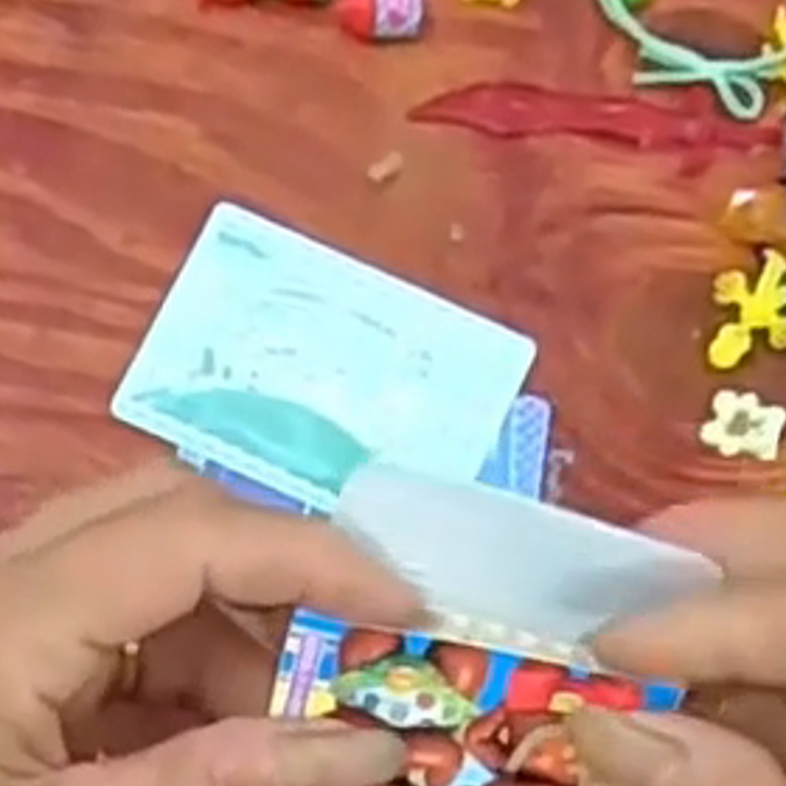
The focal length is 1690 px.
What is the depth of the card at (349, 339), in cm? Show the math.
Edge pixels: (160, 307), (490, 458)
Actual span ≈ 8.8 cm
Span in the image = √((490 - 160)² + (458 - 307)²) = 363 px
Distance from the camera = focal length · actual span / span in the image = 1690 · 8.8 / 363 = 41.0 cm
